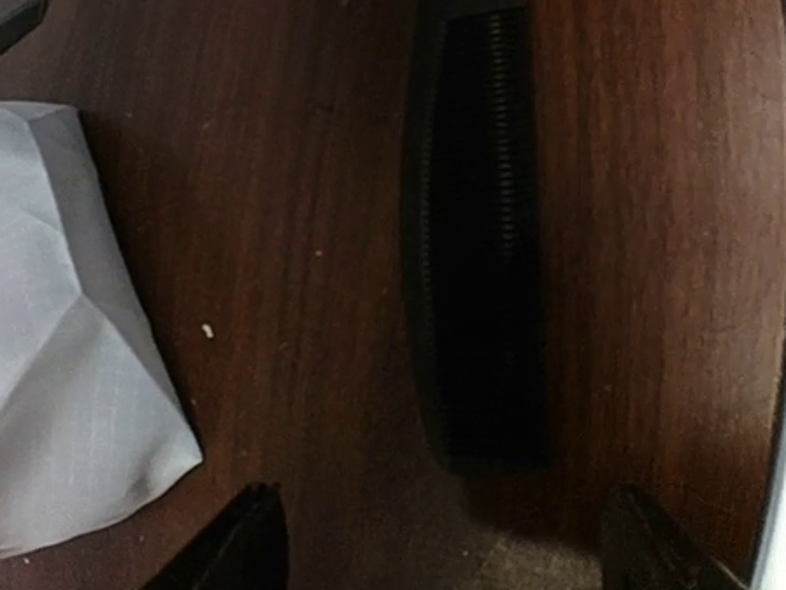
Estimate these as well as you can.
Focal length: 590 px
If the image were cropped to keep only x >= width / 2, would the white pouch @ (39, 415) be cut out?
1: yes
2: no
1
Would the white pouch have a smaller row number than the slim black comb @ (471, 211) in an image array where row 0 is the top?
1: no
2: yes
1
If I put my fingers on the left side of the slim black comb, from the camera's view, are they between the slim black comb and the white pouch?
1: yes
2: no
1
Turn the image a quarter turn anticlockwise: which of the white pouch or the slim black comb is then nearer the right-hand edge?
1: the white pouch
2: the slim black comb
1
